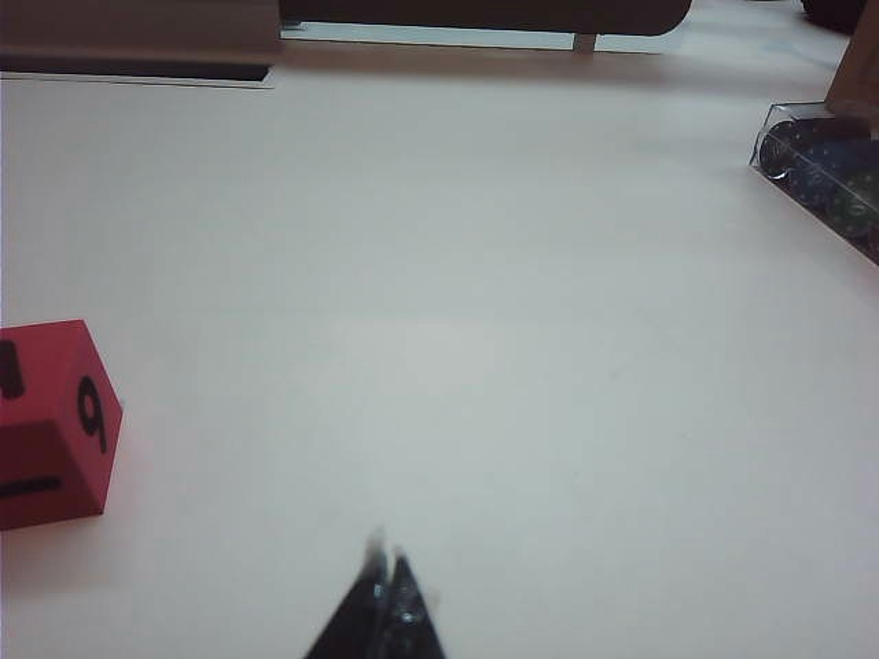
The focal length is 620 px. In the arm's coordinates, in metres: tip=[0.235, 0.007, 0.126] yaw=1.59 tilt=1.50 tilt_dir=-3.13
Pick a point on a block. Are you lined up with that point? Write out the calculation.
Block: at (59, 404)
Going straight down, the gripper lands: below the image
Gap right in the image ≈ -0.115 m
Gap up in the image ≈ 0.090 m
Image right, in the arm's axes = (cos(yaw), sin(yaw)) = (cos(1.59), sin(1.59)) = (-0.019, 1.000)
Image up, in the arm's axes = (-sin(yaw), cos(yaw)) = (-1.000, -0.019)
Move = gap right × image right + gap up × image up = -0.115 × (-0.019, 1.000) + 0.090 × (-1.000, -0.019) = (-0.088, -0.117) m
New position = tip + move = (0.235, 0.007) + (-0.088, -0.117) = (0.147, -0.110) m
Length of the move = √((-0.088)² + (-0.117)²) = 0.146 m
Lined up (within 0.02 m)? 0.146 ≥ 0.02, so no
